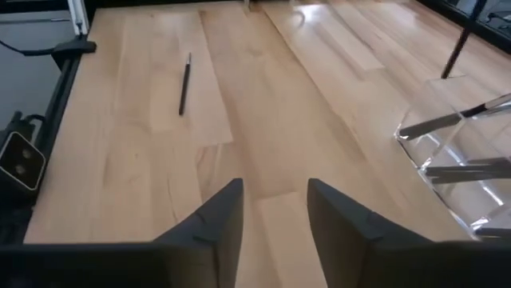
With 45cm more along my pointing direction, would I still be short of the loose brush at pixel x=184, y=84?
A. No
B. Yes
A
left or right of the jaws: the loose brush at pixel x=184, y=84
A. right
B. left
B
